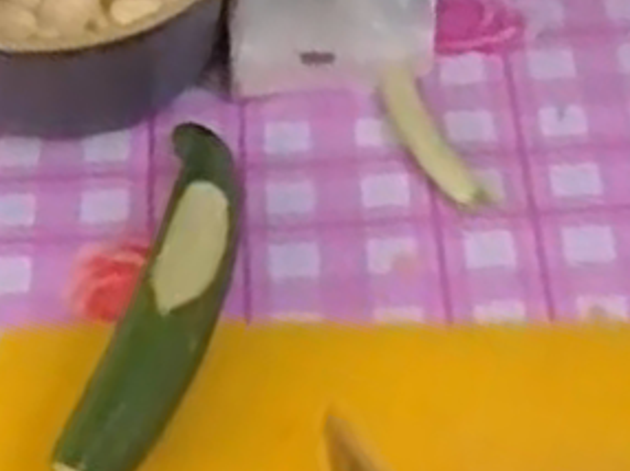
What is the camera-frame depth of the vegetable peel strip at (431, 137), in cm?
68.2
